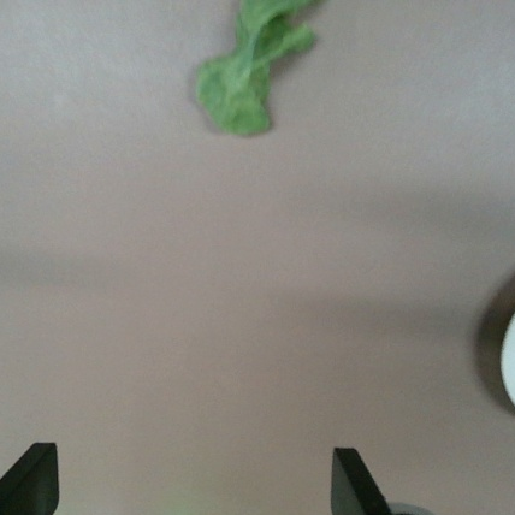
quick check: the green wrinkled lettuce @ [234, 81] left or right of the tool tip Right.
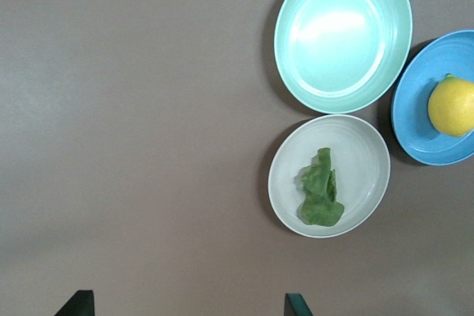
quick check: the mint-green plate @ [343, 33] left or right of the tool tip Right.
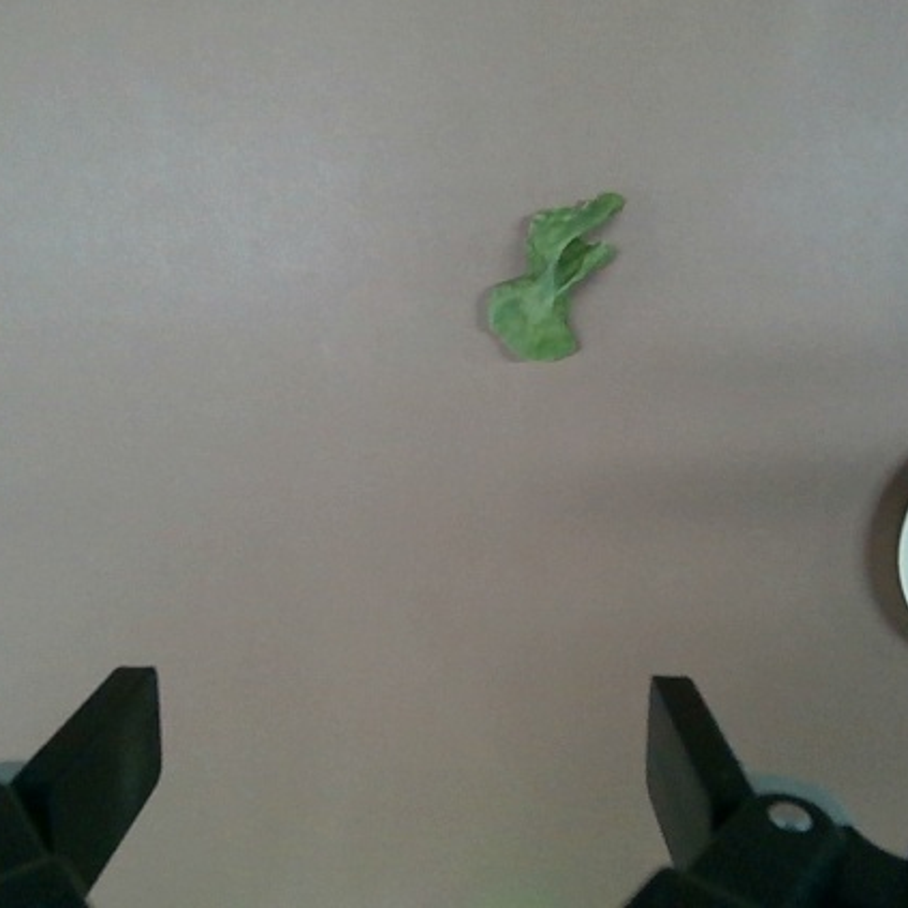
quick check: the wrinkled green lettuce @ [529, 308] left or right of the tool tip Right.
